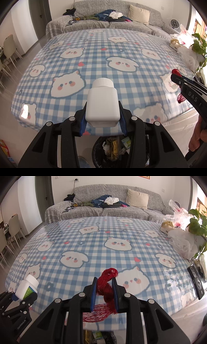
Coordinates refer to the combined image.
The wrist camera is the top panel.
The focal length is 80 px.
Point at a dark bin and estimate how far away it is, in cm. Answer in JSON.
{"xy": [113, 149], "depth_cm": 36.1}
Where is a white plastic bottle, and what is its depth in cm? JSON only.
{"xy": [102, 103], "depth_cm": 9.2}
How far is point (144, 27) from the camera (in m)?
0.831
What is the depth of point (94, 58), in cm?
26.1
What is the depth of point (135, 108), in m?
0.163
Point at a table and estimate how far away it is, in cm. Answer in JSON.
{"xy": [90, 54], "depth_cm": 27.4}
